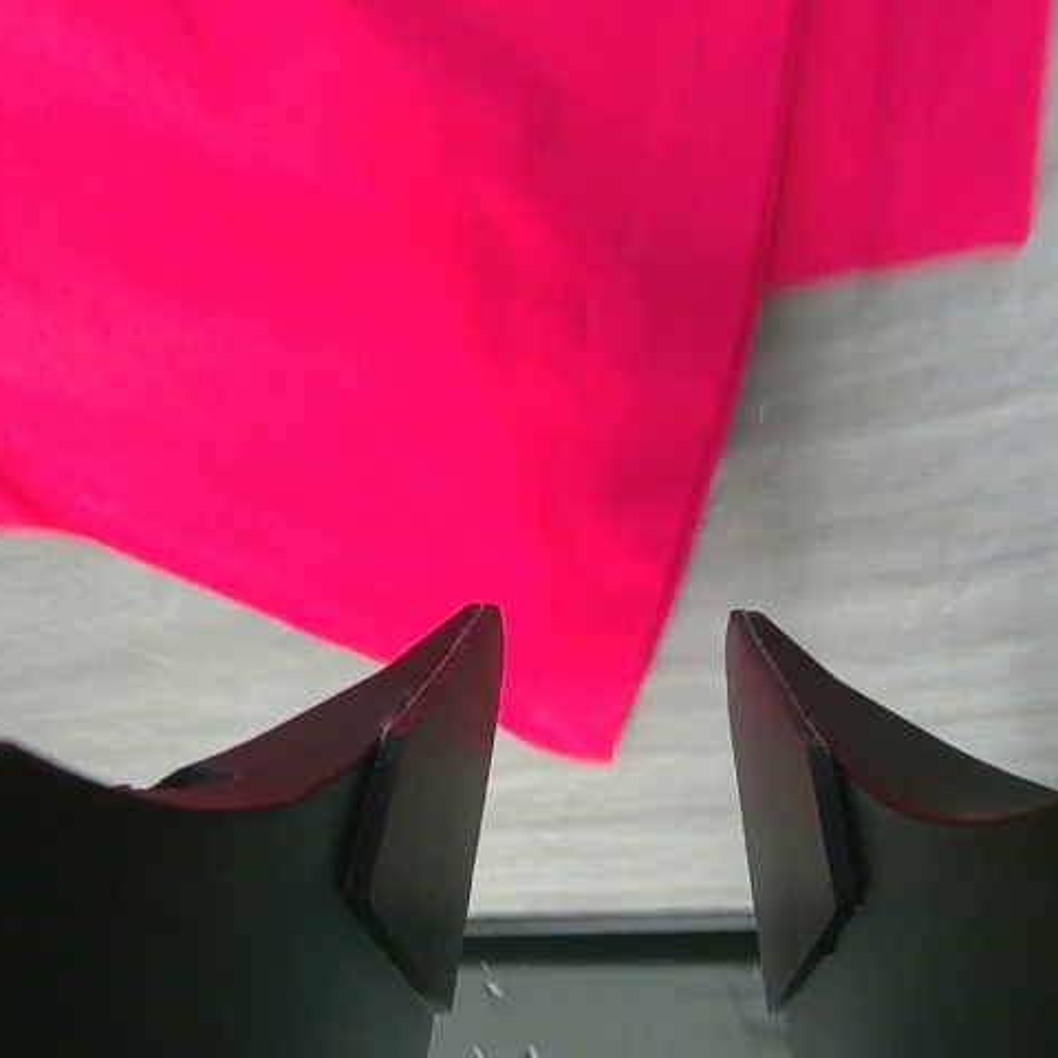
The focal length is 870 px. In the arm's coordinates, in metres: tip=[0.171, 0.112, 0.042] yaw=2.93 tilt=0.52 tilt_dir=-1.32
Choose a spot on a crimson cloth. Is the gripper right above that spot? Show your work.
Crimson cloth: at (340, 309)
Going straight down, the gripper lands at: (646, 561)
Offset right in the image: about -0.060 m
Offset up in the image: about 0.049 m
Image right, in the arm's axes = (cos(yaw), sin(yaw)) = (cos(2.93), sin(2.93)) = (-0.978, 0.210)
Image up, in the arm's axes = (-sin(yaw), cos(yaw)) = (-0.210, -0.978)
Move = offset right * image right + offset up * image up = -0.060 * (-0.978, 0.210) + 0.049 * (-0.210, -0.978) = (0.048, -0.061) m
Target = tip + move = (0.171, 0.112) + (0.048, -0.061) = (0.219, 0.051) m
Distance to move = sqrt(0.048^2 + (-0.061)^2) = 0.078 m
Lined up (within 0.02 m)? 0.078 >= 0.02, so no
